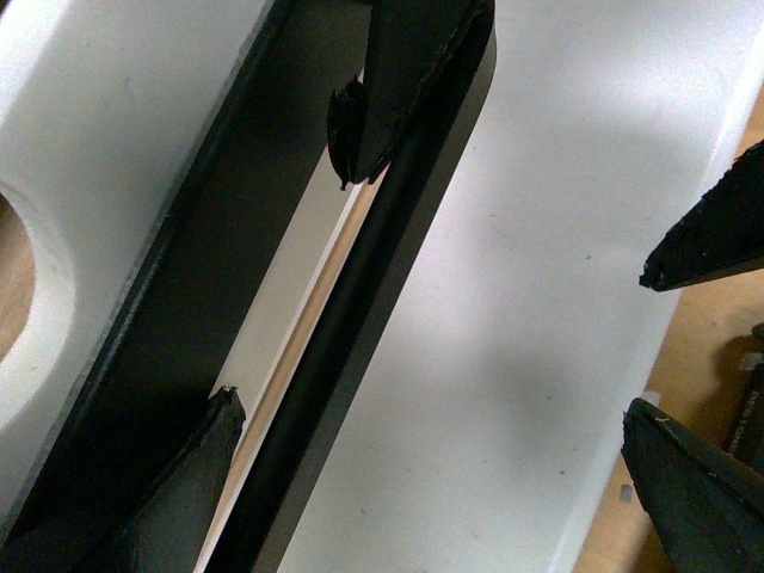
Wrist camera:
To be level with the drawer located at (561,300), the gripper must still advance eleven centimetres.
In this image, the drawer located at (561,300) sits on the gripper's right.
